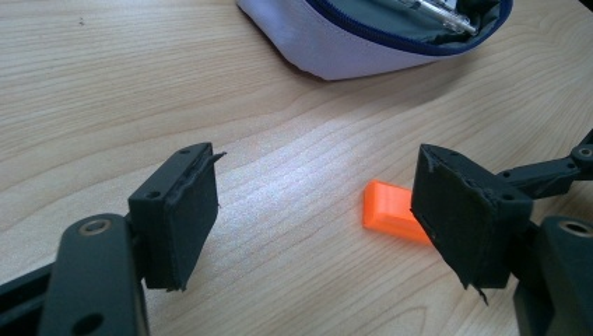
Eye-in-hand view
- I need to know if the surface at (403, 200) is closer than 60 mm to the camera. Reply YES or NO.
- NO
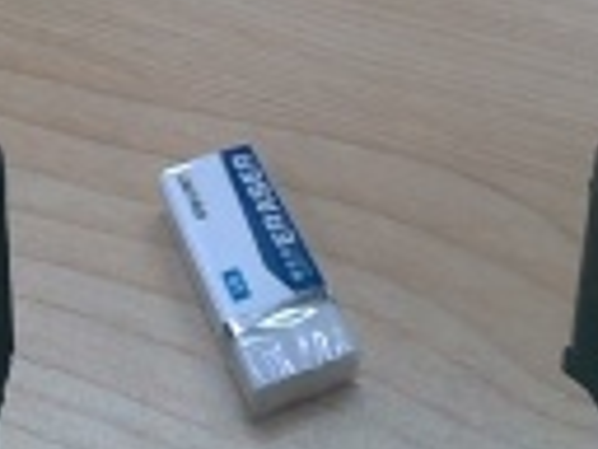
- I need to know if the surface at (562, 49) is closer than 100 mm to the camera. Reply YES or NO.
- NO
